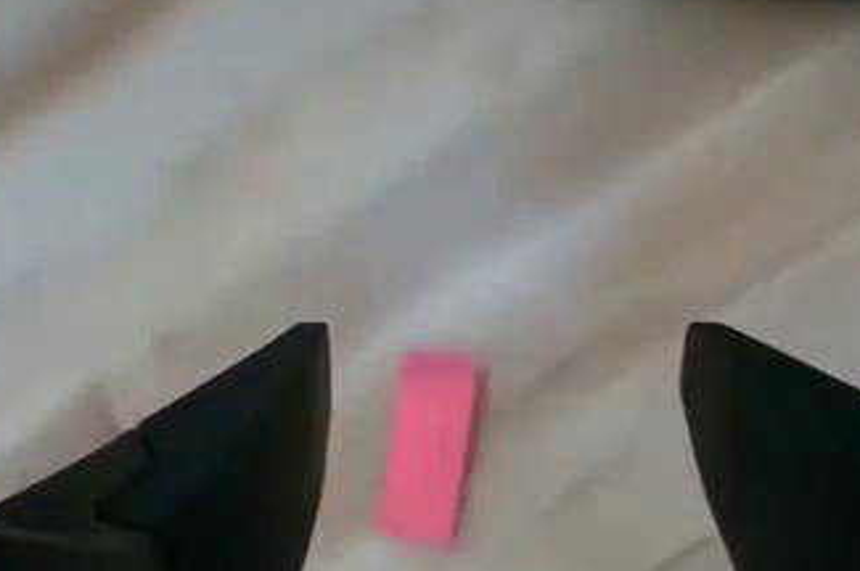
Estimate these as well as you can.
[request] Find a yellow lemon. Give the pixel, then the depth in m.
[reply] I don't see a yellow lemon.
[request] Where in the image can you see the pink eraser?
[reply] (430, 445)
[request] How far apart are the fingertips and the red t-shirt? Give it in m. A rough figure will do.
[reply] There isn't a red t-shirt in this view.
